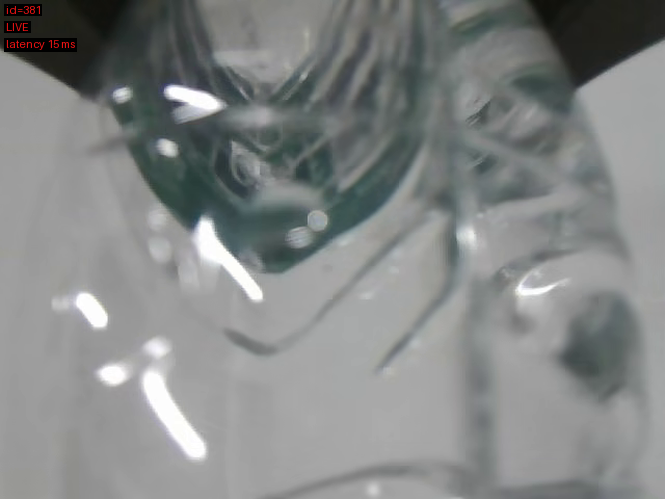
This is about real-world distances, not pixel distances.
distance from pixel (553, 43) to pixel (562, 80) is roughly 1 cm
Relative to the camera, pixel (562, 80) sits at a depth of 8 cm.
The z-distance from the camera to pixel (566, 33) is 6 cm.
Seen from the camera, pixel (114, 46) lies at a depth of 7 cm.
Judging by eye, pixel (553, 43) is 7 cm from the camera.
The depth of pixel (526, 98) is 8 cm.
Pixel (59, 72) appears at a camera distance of 8 cm.
